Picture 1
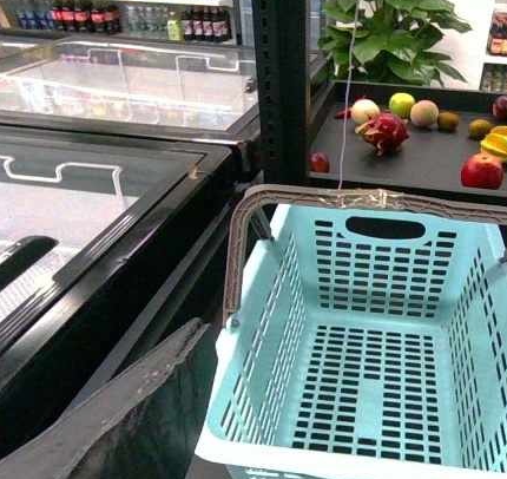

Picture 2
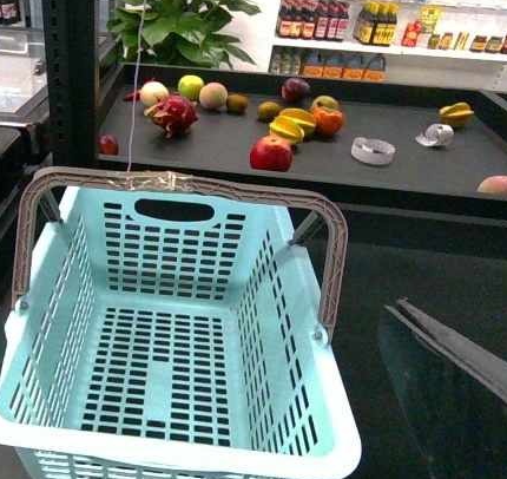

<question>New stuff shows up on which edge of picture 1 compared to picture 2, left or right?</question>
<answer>left</answer>
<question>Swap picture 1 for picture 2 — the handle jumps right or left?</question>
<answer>left</answer>
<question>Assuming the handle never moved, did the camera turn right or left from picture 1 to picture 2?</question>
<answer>right</answer>
